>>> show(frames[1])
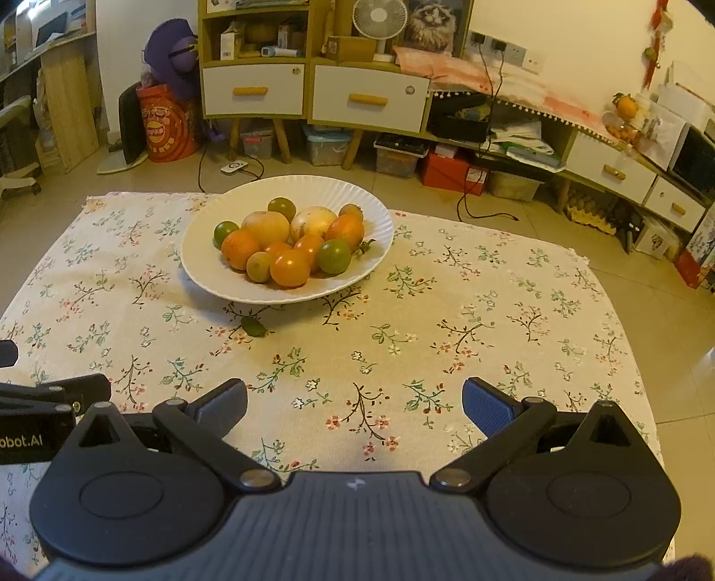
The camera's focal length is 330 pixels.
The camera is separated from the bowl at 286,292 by 10.3 inches.
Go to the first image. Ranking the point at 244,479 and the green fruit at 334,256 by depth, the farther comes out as the green fruit at 334,256.
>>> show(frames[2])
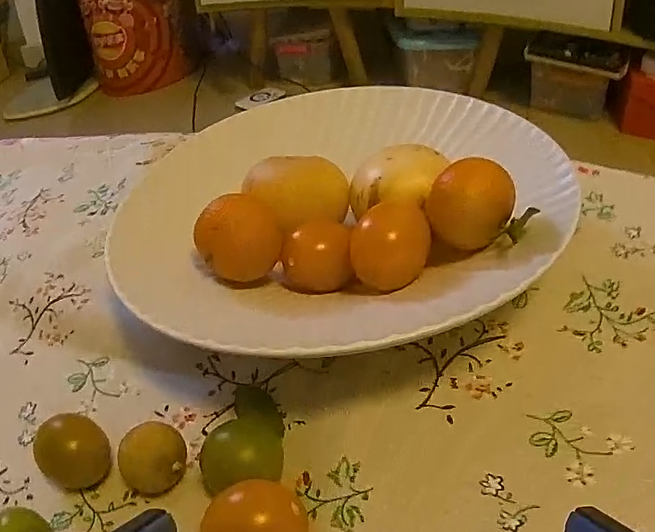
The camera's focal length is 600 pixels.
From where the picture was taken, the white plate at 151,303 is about 8.8 inches away.
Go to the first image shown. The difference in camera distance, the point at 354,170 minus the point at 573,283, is 30.6 inches.
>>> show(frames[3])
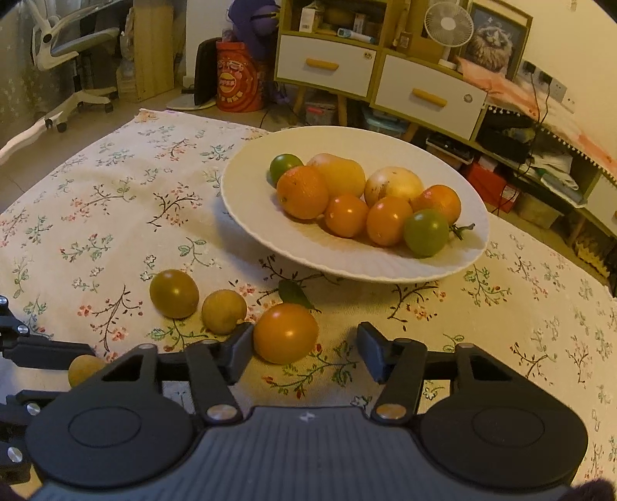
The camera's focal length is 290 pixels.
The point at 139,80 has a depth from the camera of 46.5 inches.
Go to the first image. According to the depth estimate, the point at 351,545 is 1.6 inches from the camera.
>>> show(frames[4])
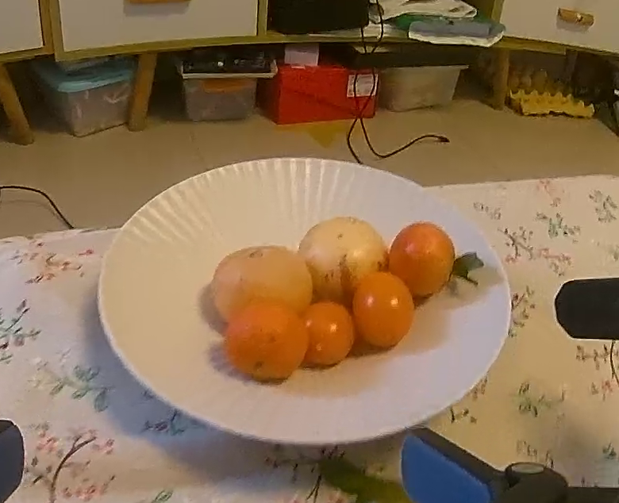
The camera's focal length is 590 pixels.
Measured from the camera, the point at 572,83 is 58.4 inches away.
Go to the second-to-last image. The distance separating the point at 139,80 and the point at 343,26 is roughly 45.5 inches.
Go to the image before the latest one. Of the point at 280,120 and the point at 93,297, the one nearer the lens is the point at 93,297.
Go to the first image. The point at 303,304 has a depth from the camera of 11.7 inches.
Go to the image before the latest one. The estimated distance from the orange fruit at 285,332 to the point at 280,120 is 45.6 inches.
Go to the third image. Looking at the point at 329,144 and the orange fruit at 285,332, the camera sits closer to the orange fruit at 285,332.
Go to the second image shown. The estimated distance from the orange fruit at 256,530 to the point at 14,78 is 73.7 inches.
